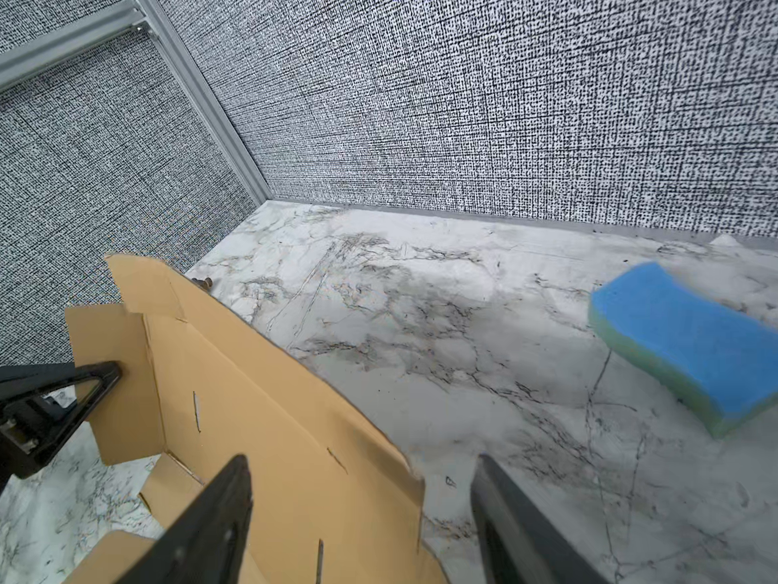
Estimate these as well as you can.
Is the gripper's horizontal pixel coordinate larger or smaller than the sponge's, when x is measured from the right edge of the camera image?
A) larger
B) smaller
A) larger

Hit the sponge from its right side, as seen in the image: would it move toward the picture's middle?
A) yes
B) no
A) yes

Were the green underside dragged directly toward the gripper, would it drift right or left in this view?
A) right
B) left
B) left

